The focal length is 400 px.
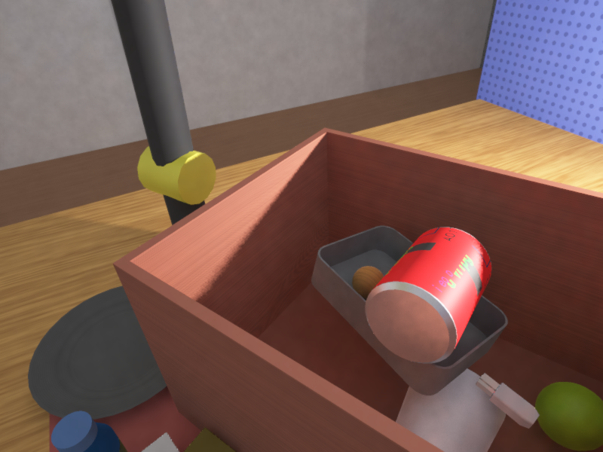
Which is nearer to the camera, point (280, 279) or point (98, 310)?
point (280, 279)

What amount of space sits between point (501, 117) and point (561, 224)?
768 millimetres

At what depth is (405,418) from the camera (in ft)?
1.167

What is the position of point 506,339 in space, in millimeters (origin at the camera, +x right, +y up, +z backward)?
(251, -138, -493)

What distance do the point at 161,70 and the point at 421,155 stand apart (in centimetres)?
29.2

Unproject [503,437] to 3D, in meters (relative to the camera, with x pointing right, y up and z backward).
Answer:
(0.202, -0.211, -0.404)

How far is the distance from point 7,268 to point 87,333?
0.243m

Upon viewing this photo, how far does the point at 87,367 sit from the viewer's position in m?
0.494

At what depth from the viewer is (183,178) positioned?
0.483 metres

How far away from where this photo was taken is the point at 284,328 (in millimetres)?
527

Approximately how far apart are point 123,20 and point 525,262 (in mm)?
478

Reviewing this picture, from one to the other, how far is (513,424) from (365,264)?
0.723ft

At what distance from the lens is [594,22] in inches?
33.03

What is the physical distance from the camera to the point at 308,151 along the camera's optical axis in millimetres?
474

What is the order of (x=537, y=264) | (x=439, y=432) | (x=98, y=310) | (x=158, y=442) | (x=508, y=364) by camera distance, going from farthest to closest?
(x=98, y=310) > (x=508, y=364) > (x=537, y=264) > (x=158, y=442) > (x=439, y=432)

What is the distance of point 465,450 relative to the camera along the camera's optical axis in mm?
328

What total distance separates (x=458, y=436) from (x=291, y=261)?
0.891 ft

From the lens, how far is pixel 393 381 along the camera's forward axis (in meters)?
0.459

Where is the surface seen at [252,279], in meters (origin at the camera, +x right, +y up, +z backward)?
(-0.057, -0.061, -0.464)

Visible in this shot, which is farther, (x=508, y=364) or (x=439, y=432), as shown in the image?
(x=508, y=364)

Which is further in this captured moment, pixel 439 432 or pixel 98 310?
pixel 98 310

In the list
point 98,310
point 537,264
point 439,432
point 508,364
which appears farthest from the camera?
point 98,310

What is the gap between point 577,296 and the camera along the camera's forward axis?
16.17 inches
